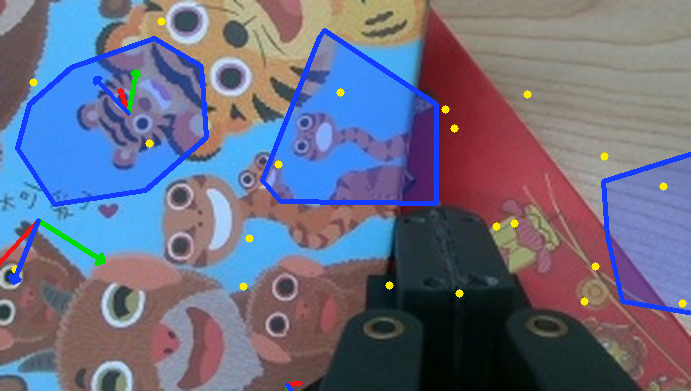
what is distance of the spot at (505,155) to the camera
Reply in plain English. The estimated depth of the spot at (505,155) from the camera is 4.7 inches.
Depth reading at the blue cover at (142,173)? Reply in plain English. The photo places the blue cover at (142,173) at a depth of 3.8 inches.
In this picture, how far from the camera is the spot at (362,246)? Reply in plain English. In this image, the depth of the spot at (362,246) is roughly 3.6 inches.
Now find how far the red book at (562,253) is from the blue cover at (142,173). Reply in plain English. Measured point to point, the blue cover at (142,173) and the red book at (562,253) are 3.4 inches apart.
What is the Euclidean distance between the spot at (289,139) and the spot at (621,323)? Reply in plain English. The estimated distance from the spot at (621,323) to the spot at (289,139) is 2.9 inches.
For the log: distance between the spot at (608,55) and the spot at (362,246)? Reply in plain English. A string stretched from the spot at (608,55) to the spot at (362,246) would measure 3.5 inches.
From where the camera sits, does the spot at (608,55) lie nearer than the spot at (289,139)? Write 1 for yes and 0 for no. 0
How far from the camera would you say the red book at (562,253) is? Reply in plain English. From where the picture was taken, the red book at (562,253) is about 4.1 inches away.
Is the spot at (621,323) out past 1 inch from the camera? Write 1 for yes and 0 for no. 1
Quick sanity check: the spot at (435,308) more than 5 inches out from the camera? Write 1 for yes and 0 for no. 0
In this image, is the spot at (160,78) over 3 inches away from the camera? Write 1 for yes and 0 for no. 1
